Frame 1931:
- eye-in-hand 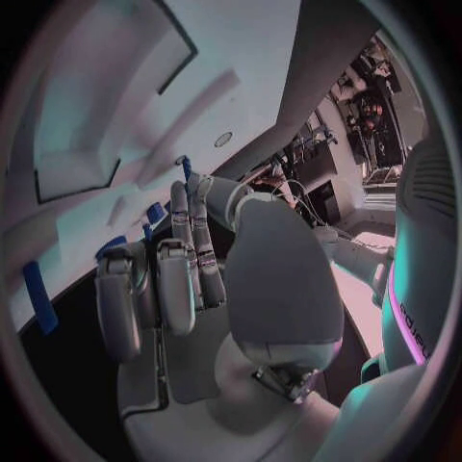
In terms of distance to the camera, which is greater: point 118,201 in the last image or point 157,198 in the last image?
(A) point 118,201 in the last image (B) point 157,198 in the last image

B

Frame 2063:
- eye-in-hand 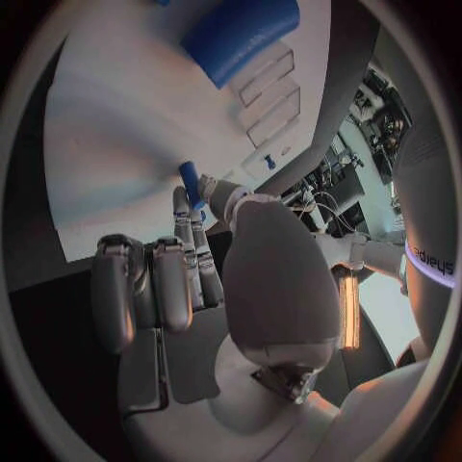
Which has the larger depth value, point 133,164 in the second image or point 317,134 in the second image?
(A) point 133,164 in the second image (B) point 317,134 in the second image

B

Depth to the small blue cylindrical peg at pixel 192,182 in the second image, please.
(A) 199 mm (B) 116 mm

B

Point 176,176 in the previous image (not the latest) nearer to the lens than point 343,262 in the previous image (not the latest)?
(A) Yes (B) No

A

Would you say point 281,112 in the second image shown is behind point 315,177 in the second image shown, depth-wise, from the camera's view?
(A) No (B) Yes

A

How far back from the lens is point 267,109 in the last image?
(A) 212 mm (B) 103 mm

B

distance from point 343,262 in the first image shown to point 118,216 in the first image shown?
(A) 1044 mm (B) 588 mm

B

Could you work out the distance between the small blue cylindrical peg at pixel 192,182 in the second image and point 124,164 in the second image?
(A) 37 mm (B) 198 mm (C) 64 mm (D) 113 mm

C

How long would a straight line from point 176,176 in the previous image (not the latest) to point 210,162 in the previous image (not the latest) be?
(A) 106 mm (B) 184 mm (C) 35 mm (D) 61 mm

D

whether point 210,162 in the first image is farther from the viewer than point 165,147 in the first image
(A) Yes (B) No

A

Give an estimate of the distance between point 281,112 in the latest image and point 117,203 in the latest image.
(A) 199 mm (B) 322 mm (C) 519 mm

A

